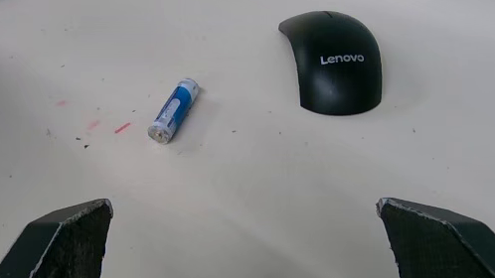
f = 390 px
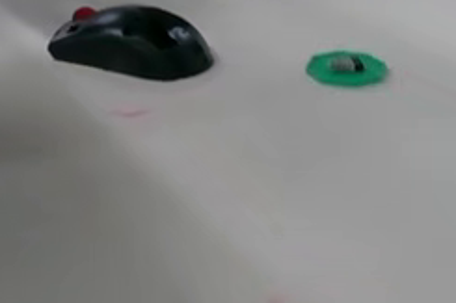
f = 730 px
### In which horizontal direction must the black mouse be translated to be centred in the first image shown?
Left

